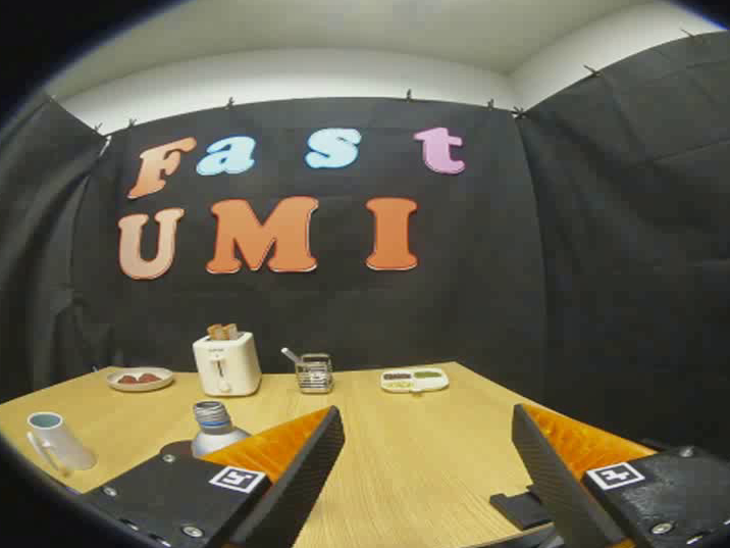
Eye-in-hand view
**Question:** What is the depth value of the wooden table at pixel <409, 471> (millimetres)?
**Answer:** approx. 387 mm

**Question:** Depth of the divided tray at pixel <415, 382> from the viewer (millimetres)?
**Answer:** approx. 835 mm

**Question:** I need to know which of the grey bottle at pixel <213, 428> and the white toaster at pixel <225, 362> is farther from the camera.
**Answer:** the white toaster

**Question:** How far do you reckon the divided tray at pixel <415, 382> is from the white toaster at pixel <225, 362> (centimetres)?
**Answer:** approx. 50.4 cm

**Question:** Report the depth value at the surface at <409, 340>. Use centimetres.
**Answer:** approx. 105.3 cm

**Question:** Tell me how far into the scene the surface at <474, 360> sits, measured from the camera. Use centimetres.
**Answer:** approx. 107.6 cm

